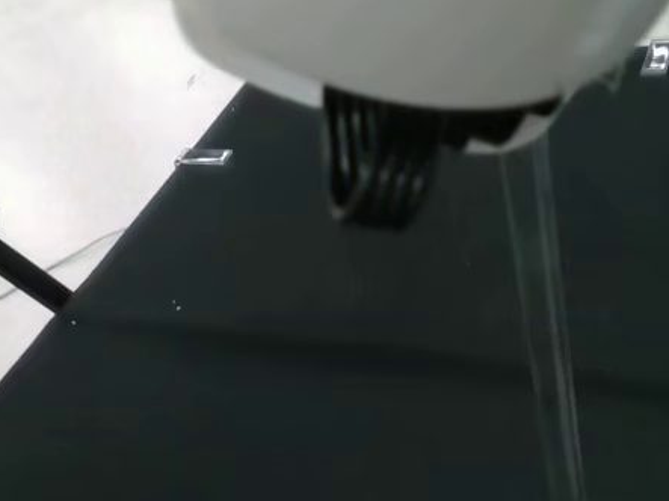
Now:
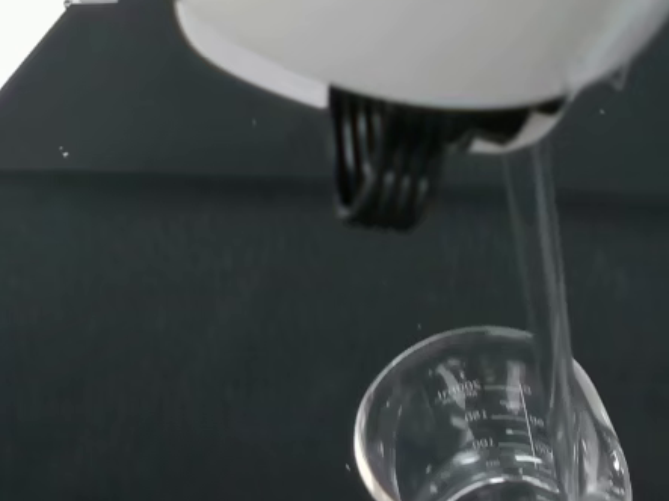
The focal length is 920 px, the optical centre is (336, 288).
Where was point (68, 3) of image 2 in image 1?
[178, 163]
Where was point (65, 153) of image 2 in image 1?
[178, 307]
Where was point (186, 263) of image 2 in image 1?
[292, 422]
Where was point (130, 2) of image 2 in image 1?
[235, 164]
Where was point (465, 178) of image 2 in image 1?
[554, 359]
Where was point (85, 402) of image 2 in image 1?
out of view
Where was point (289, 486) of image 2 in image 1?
out of view
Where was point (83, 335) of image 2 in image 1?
[196, 487]
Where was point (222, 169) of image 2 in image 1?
[324, 333]
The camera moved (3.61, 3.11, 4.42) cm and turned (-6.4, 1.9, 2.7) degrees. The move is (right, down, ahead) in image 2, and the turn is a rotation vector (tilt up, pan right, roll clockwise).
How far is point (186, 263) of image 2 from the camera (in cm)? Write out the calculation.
In image 1: (292, 422)
Lens distortion: small
Without the rotation = (292, 422) rotated by (6.4, -1.9, -2.7) degrees = (266, 321)
Disparity in x = 266 - 186 = 80 px
Pixels from centre = 266 - 336 = -70 px
Depth = (focal length · move right - pixels from centre · move ahead) / disparity = (920 · 3.61 - (-70) · 4.42) / 80 = (3321.2 - (-309.4)) / 80 = 3630.6 / 80 = 45.4 cm
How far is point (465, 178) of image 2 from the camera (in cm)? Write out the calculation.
In image 1: (554, 359)
Lens distortion: small
Without the rotation = (554, 359) rotated by (6.4, -1.9, -2.7) degrees = (522, 246)
Disparity in y = 246 - 178 = 68 px
Pixels from centre = 246 - 288 = -42 px
Depth = (focal length · move down - pixels from centre · move ahead) / disparity = (920 · 3.11 - (-42) · 4.42) / 68 = (2861.2 - (-185.64)) / 68 = 3046.84 / 68 = 44.8 cm
